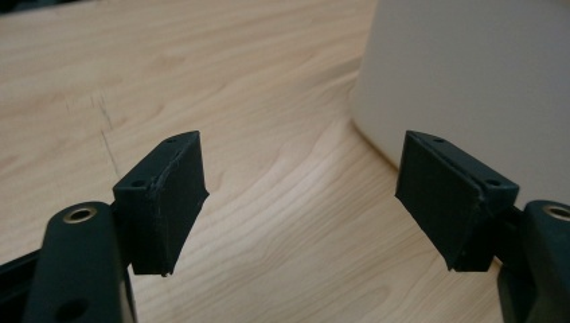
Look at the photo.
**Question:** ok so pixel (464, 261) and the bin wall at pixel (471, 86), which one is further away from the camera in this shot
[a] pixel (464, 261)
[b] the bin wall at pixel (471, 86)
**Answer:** b

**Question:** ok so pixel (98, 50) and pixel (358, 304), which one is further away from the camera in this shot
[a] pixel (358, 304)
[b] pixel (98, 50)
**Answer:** b

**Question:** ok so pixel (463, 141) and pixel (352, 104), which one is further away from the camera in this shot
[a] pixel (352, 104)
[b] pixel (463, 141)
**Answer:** a

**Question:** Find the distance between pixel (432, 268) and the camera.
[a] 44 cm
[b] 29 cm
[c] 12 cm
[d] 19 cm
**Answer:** d

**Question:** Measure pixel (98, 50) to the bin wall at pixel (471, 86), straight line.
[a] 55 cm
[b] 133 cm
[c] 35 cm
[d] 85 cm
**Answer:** c

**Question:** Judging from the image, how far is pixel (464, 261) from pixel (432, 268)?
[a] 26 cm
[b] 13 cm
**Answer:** b

